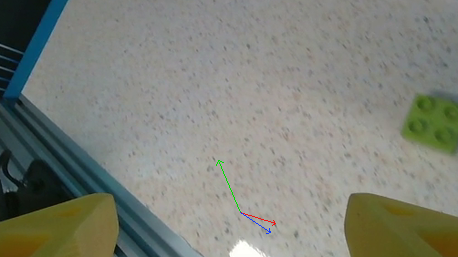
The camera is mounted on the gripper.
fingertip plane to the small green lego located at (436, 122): 0.126 m
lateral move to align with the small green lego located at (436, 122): right 0.135 m
